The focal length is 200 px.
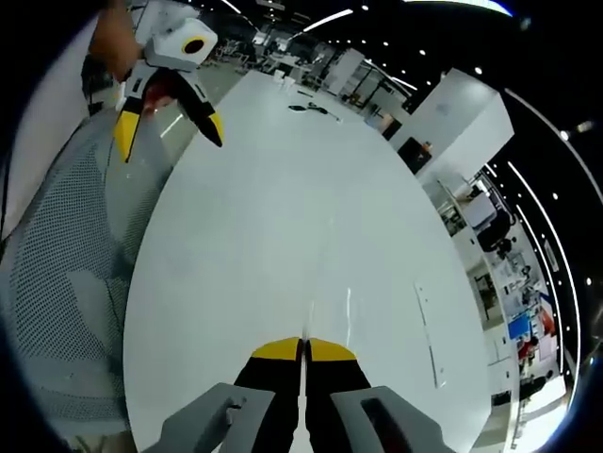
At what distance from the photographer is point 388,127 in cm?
291.3

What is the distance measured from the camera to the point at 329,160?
1.926ft

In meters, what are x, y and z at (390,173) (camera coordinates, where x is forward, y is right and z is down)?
(0.856, 0.425, -0.332)

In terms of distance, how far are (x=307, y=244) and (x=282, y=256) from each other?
0.059m

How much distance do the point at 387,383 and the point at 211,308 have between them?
317 mm

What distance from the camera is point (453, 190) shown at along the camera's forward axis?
197.0 centimetres

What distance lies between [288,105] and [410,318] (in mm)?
952

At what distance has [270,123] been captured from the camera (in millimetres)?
566

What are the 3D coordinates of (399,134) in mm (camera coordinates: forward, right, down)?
(2621, 1585, -1751)

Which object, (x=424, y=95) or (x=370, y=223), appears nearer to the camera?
(x=370, y=223)

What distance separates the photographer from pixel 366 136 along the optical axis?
108.3 centimetres

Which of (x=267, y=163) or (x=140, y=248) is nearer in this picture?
(x=140, y=248)

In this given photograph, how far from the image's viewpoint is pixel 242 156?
40.4cm

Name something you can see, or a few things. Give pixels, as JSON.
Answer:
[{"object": "clear plastic zip bag", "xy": [347, 310]}, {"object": "mesh chair", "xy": [66, 245]}]

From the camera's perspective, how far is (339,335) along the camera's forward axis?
28.1 cm

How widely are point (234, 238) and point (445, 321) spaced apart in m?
0.601

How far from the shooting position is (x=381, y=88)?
4.294 m

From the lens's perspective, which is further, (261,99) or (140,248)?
(261,99)
